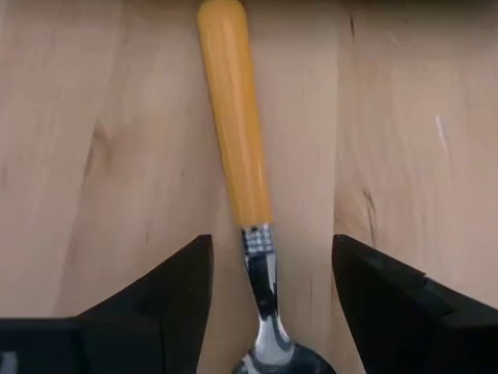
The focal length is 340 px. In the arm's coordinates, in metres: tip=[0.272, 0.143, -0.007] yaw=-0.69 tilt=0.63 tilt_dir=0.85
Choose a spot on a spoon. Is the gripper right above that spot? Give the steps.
Spoon: pixel (247, 178)
Where the gripper would land: (277, 246)
Gap right in the image ≈ -0.010 m
Gap up in the image ≈ 0.022 m
Image right, in the arm's axes = (cos(yaw), sin(yaw)) = (cos(-0.69), sin(-0.69)) = (0.771, -0.637)
Image up, in the arm's axes = (-sin(yaw), cos(yaw)) = (0.637, 0.771)
Move = gap right × image right + gap up × image up = -0.010 × (0.771, -0.637) + 0.022 × (0.637, 0.771) = (0.006, 0.023) m
Target = tip + move = (0.272, 0.143) + (0.006, 0.023) = (0.278, 0.166) m
Length of the move = √(0.006² + 0.023²) = 0.024 m
Lined up (within 0.02 m)? 0.024 ≥ 0.02, so no
